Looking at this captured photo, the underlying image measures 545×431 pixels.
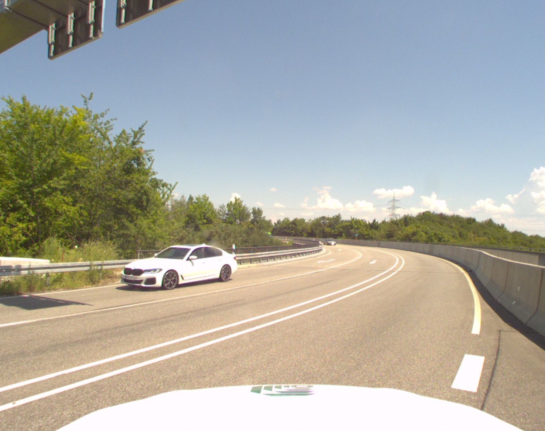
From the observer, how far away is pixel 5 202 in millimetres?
18362

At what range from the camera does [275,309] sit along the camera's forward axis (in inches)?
357

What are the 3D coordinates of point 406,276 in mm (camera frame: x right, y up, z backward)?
(6231, -2838, -17694)

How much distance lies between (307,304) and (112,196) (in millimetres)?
16003

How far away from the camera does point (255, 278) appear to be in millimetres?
16632

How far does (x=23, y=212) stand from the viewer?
18.3 m

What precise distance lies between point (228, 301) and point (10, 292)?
7.27 meters

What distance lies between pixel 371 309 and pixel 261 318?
284 cm

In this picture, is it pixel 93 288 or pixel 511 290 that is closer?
pixel 511 290

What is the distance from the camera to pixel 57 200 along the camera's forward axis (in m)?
18.9

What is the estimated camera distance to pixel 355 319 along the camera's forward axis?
25.9 ft

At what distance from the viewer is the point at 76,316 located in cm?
818

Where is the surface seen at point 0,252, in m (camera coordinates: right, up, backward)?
(-12.11, -1.66, -17.33)

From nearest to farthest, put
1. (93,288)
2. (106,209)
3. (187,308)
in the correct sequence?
1. (187,308)
2. (93,288)
3. (106,209)

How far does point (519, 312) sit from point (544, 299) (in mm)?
1221

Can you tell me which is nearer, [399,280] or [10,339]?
[10,339]

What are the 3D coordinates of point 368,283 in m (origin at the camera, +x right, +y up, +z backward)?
(3.79, -2.64, -14.98)

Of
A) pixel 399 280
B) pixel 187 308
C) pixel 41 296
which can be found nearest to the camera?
pixel 187 308

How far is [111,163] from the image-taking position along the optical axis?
71.6 ft

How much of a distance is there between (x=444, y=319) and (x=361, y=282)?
24.4ft

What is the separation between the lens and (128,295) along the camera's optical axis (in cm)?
1174

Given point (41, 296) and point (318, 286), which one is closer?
point (41, 296)

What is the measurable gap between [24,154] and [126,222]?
613 cm
